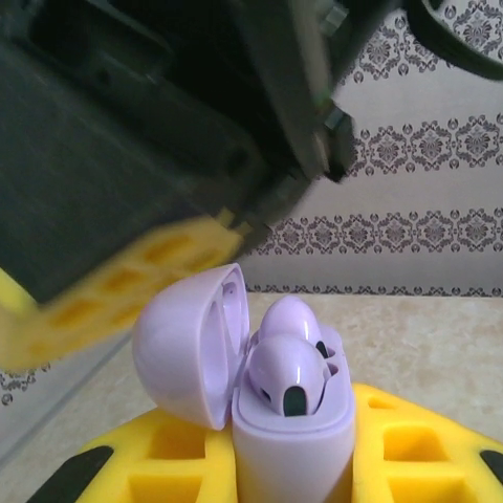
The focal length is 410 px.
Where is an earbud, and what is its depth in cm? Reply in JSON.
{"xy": [289, 372], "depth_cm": 6.8}
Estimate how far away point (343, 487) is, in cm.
6.7
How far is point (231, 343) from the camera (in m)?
0.08
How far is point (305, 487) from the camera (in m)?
0.07
